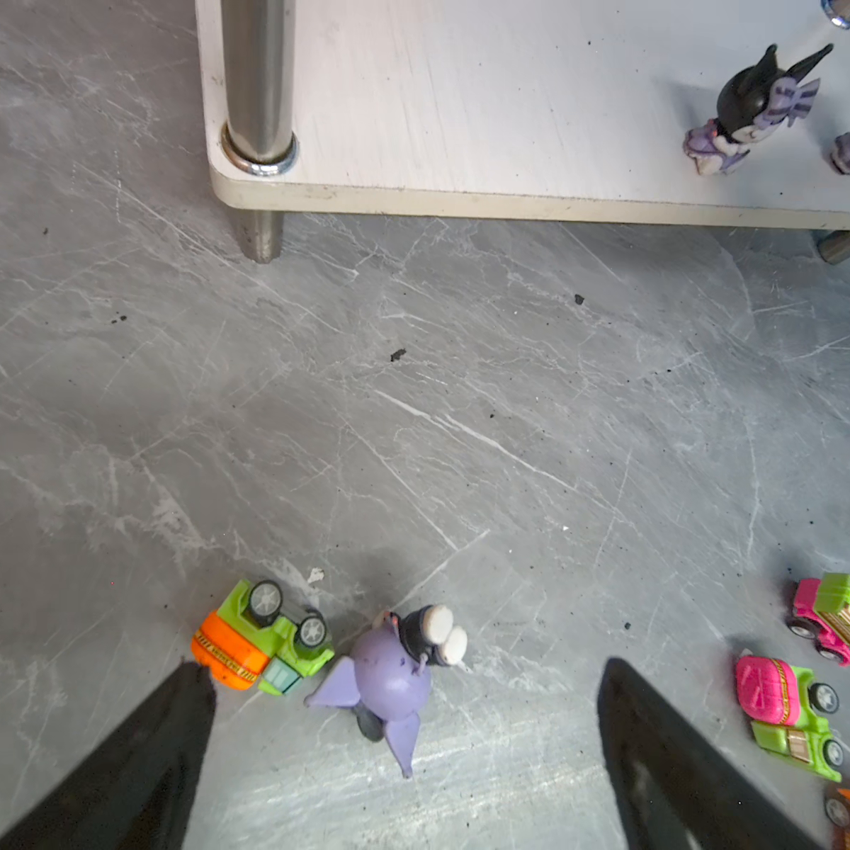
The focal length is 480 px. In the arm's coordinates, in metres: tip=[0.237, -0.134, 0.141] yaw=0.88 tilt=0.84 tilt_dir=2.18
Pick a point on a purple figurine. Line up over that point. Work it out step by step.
Purple figurine: at (388, 681)
Going straight down, the gripper lands at: (324, 642)
Gap right in the picture ≈ 0.025 m
Gap up in the picture ≈ -0.014 m
Picture right, in the arm's axes = (cos(yaw), sin(yaw)) = (cos(0.88), sin(0.88)) = (0.637, 0.771)
Picture up, in the arm's axes = (-sin(yaw), cos(yaw)) = (-0.771, 0.637)
Move = gap right * picture right + gap up * picture up = 0.025 * (0.637, 0.771) + (-0.014) * (-0.771, 0.637) = (0.027, 0.010) m
Goal = tip + move = (0.237, -0.134) + (0.027, 0.010) = (0.264, -0.124) m
Distance to move = sqrt(0.027^2 + 0.010^2) = 0.029 m
Lined up before the move (within 0.02 m)? 0.029 >= 0.02, so no
